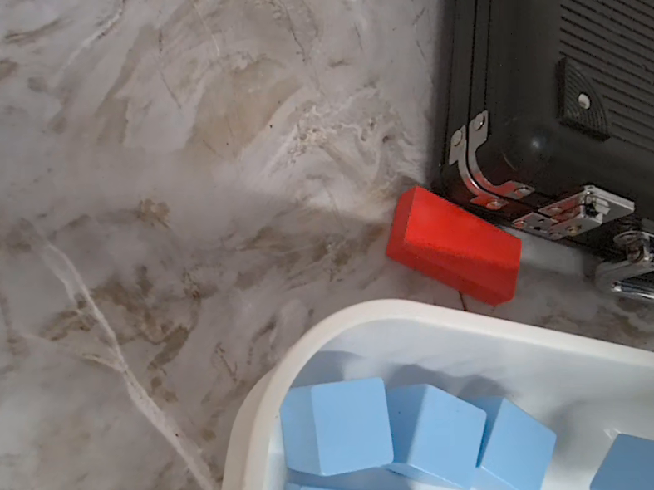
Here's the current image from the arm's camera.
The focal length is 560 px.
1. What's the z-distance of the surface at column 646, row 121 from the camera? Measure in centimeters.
25.4cm
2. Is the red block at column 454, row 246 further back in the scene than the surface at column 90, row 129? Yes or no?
yes
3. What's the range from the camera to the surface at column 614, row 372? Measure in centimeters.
22.0cm
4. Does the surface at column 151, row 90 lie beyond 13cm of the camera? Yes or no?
yes
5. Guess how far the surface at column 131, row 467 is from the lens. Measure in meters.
0.186m
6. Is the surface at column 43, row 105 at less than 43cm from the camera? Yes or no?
yes
